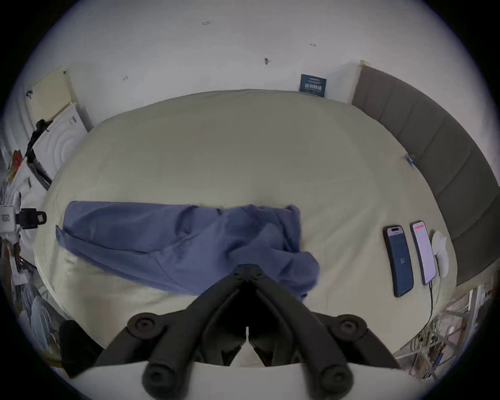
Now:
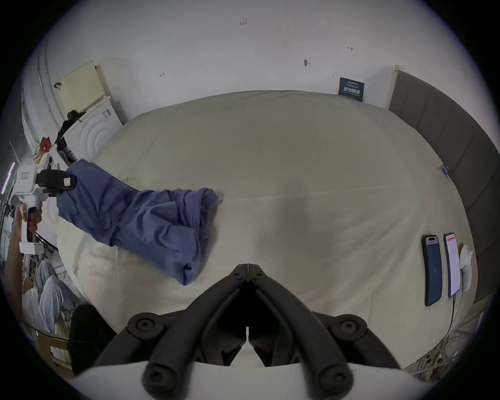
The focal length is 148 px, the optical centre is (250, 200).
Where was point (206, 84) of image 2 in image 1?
[167, 86]
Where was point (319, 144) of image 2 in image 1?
[269, 143]
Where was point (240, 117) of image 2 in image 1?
[195, 120]
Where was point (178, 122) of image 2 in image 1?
[137, 128]
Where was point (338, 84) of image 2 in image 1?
[299, 81]
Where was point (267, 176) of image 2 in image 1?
[213, 180]
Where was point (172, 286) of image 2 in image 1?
[133, 292]
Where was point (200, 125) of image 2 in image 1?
[157, 131]
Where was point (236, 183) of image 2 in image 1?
[184, 189]
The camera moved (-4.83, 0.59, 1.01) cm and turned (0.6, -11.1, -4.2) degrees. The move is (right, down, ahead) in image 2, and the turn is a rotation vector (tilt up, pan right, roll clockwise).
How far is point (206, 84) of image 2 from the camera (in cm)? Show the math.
In image 1: (167, 86)
Lens distortion: too large to triangulate
Depth ≈ 76.6 cm
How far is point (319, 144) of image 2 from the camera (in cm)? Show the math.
In image 1: (269, 143)
Lens distortion: too large to triangulate
Depth ≈ 33.2 cm
